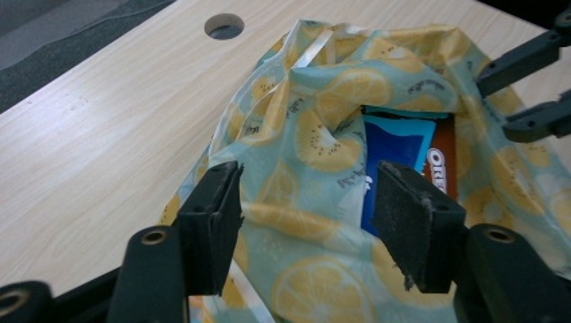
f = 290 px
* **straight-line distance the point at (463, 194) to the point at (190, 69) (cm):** 30
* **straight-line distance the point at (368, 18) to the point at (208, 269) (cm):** 40
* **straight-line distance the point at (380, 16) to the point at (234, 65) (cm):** 21
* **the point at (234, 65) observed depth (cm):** 34
